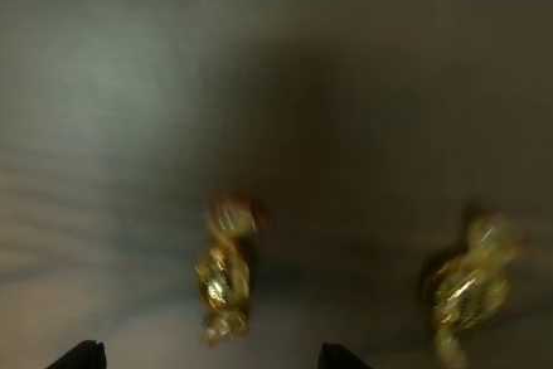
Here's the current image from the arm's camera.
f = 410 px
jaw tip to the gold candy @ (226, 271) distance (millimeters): 49
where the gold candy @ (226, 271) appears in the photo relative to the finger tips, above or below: above
